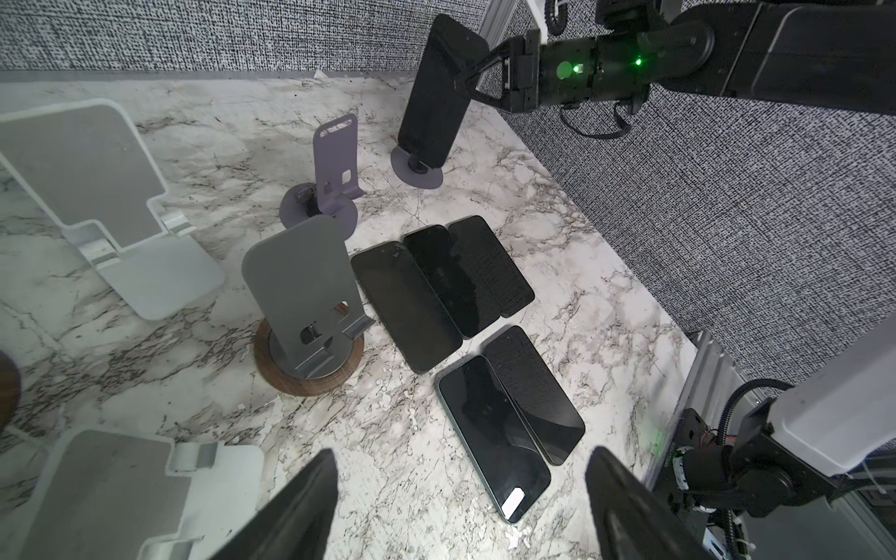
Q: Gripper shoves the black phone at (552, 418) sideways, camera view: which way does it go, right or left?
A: right
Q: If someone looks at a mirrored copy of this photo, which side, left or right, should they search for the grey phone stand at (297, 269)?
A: right
